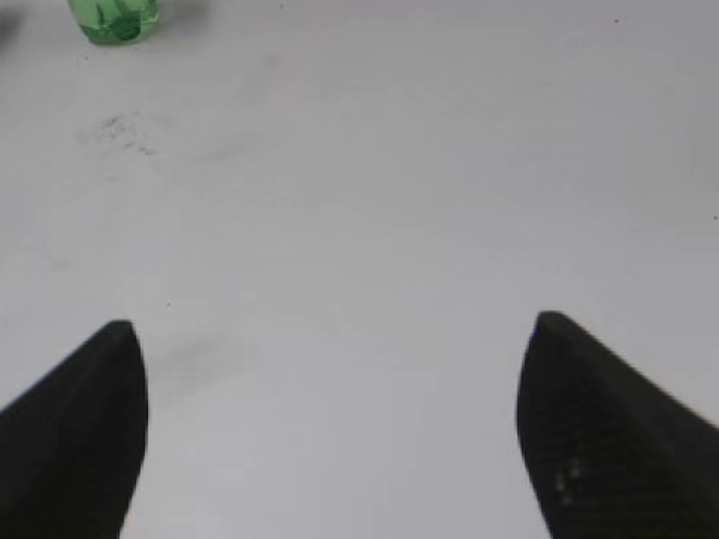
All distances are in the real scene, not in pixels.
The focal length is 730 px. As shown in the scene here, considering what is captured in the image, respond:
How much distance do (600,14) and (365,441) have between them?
34.3 cm

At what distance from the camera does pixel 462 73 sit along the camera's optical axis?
483 millimetres

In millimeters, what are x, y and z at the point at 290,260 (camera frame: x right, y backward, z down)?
(-38, -409, -5)

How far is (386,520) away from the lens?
329mm

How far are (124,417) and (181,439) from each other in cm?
26.0

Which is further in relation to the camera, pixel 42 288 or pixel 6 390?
pixel 42 288

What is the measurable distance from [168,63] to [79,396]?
1.523 ft

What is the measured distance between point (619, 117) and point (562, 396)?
0.384 metres

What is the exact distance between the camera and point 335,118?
0.470 metres

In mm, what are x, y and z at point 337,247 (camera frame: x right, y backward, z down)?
(-13, -412, -13)

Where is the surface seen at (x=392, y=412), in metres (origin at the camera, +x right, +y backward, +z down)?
(0.016, -0.355, 0.068)

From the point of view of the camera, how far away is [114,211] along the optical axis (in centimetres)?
43.9

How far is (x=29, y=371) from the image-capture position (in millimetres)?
383

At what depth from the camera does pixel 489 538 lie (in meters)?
0.322

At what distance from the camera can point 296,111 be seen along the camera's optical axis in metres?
0.476

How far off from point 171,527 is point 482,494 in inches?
5.45

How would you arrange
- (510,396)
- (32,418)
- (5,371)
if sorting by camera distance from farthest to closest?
(5,371), (510,396), (32,418)

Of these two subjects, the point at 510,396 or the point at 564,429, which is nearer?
the point at 564,429

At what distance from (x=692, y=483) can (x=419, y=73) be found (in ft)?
1.436

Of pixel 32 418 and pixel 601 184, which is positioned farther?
pixel 601 184

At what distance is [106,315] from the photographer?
39.8 cm

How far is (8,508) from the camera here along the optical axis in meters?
0.072

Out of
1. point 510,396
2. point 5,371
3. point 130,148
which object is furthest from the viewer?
point 130,148
